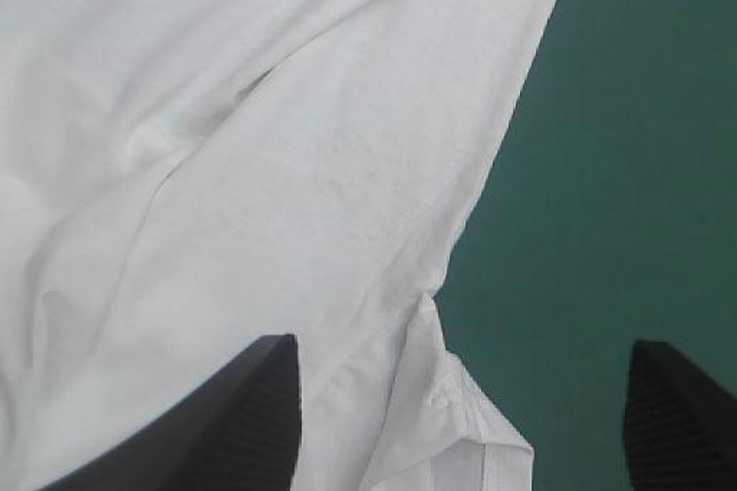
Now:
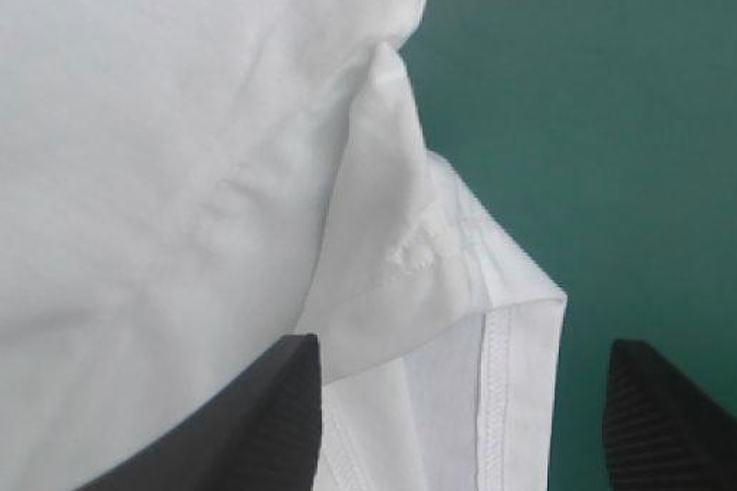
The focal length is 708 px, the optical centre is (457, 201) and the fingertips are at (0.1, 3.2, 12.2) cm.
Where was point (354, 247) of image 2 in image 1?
[406, 399]
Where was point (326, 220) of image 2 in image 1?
[393, 389]
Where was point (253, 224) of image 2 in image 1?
[355, 391]
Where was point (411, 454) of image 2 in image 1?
out of view
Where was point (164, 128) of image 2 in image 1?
[316, 338]
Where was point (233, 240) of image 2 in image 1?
[344, 400]
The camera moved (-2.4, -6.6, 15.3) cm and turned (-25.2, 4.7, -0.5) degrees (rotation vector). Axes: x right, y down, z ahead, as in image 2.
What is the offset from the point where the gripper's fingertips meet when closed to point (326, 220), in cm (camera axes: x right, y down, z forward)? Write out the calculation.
Match in image 1: (393, 389)
Lens distortion: small
With the camera's turn undone = (393, 389) rotated by (25.2, -4.7, 0.5) degrees = (334, 71)
Shift in y = 71 − 220 = -149 px
Pixels from centre = 71 − 201 = -130 px
Depth = (focal length × move down − pixels from centre × move ahead) ÷ shift = (708 × (-6.6) − (-130) × 15.3) ÷ (-149) = (-4672.8 − (-1989)) ÷ (-149) = -2683.8 ÷ (-149) = 18.0 cm
Right of the camera = (x − centre x) × depth ÷ focal length = (326 − 457) × 18.0 ÷ 708 = -3.3 cm
Down from the camera = (y − centre y) × depth ÷ focal length = (220 − 201) × 18.0 ÷ 708 = 0.5 cm
Offset = (right, down, depth) − fingertips = (-3.3, 0.5, 18.0) − (0.1, 3.2, 12.2) = (-3.4, -2.7, 5.8) cm
Is that point where the fingertips would close? no
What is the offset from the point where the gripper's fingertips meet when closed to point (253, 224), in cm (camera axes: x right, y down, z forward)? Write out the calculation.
Match in image 1: (355, 391)
Lens distortion: small
With the camera's turn undone = (355, 391) rotated by (25.2, -4.7, 0.5) degrees = (296, 73)
Shift in y = 73 − 224 = -151 px
Pixels from centre = 73 − 201 = -128 px
Depth = (focal length × move down − pixels from centre × move ahead) ÷ shift = (708 × (-6.6) − (-128) × 15.3) ÷ (-151) = (-4672.8 − (-1958.4)) ÷ (-151) = -2714.4 ÷ (-151) = 18.0 cm
Right of the camera = (x − centre x) × depth ÷ focal length = (253 − 457) × 18.0 ÷ 708 = -5.2 cm
Down from the camera = (y − centre y) × depth ÷ focal length = (224 − 201) × 18.0 ÷ 708 = 0.6 cm
Offset = (right, down, depth) − fingertips = (-5.2, 0.6, 18.0) − (0.1, 3.2, 12.2) = (-5.3, -2.6, 5.8) cm
Is that point where the fingertips would close? no
